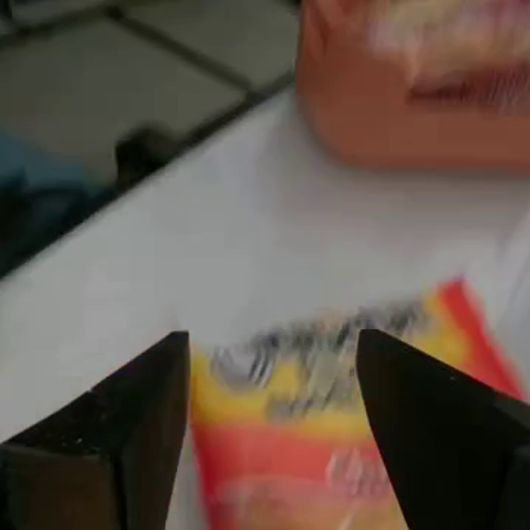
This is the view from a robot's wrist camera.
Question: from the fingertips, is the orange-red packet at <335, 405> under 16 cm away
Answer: yes

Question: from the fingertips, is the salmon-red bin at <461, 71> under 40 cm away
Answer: yes

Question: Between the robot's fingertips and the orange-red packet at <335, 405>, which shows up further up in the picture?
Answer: the robot's fingertips

